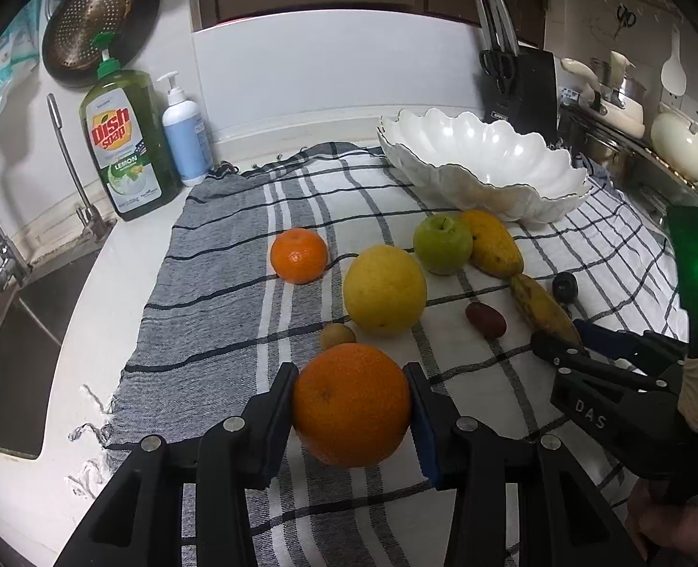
Guess how far the spot at (359,439) is from the lens. Tell me briefly. It's 8.2 centimetres away.
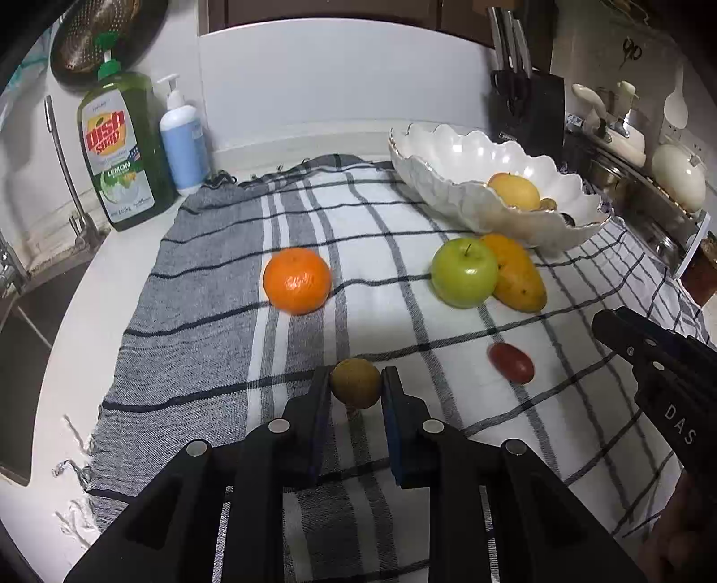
Guess how far the spot at (552,290) is from the lens. Tell me briefly. It's 20.9 centimetres away.
